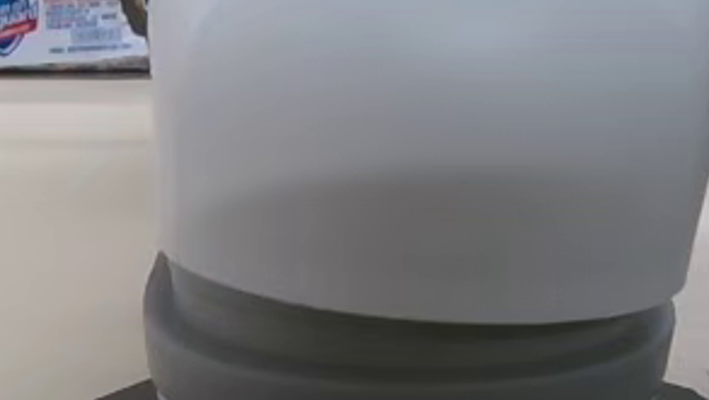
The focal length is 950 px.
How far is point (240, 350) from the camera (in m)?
0.067
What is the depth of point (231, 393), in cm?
6.9
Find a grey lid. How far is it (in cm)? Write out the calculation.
Position in the image: (277, 374)
Endpoints: (148, 347), (651, 395)
Span in the image = √((651 − 148)² + (395 − 347)²) = 505 px
True span ≈ 3.8 cm
Distance from the camera = focal length × true span ÷ span in the image = 950 × 3.8 ÷ 505 = 7.1 cm
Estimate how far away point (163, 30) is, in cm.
6.9
